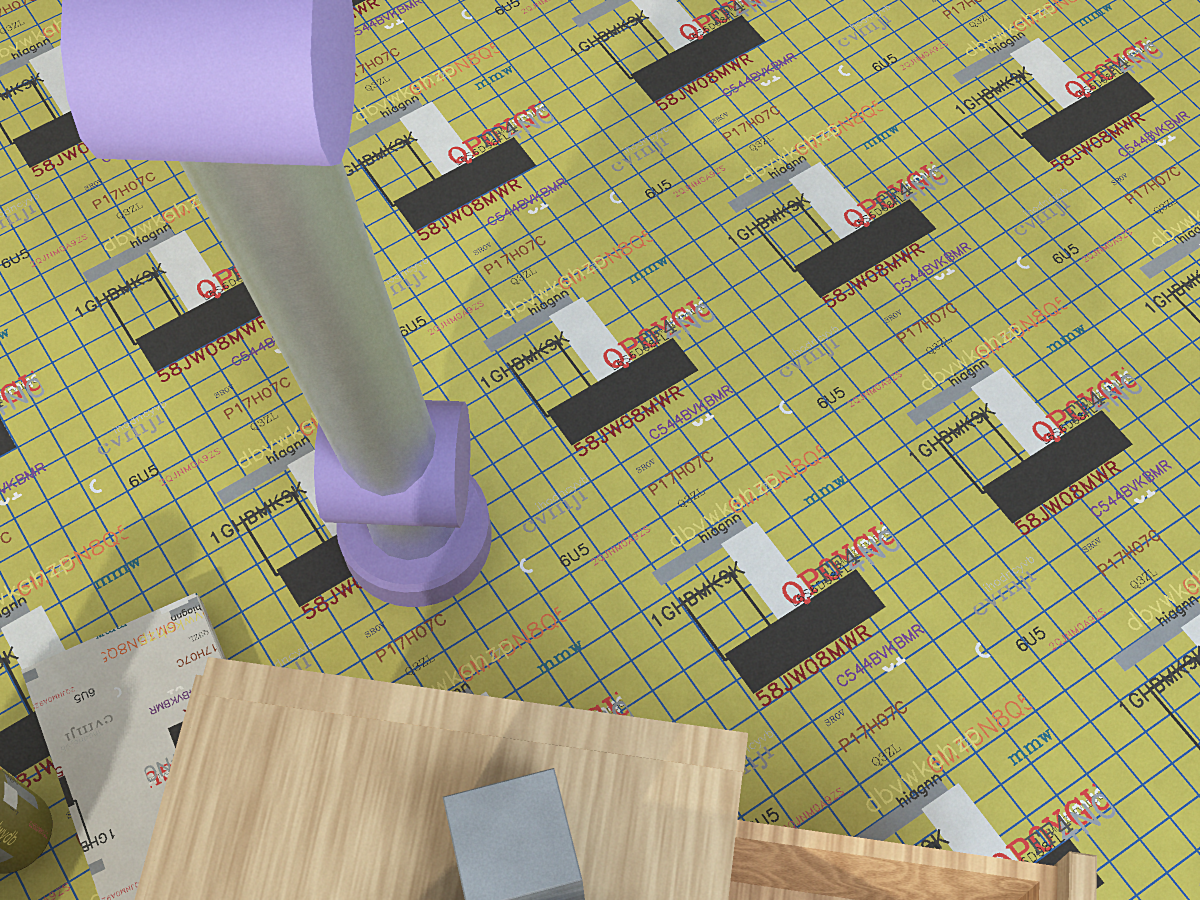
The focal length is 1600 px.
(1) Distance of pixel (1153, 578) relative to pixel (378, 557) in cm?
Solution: Roughly 51.8 cm in a straight line.
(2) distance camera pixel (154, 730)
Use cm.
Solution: 102.2 cm from the camera.
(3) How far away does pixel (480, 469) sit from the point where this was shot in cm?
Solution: Close to 112.1 cm.
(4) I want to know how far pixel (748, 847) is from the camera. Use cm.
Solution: Its depth is about 75.8 cm.
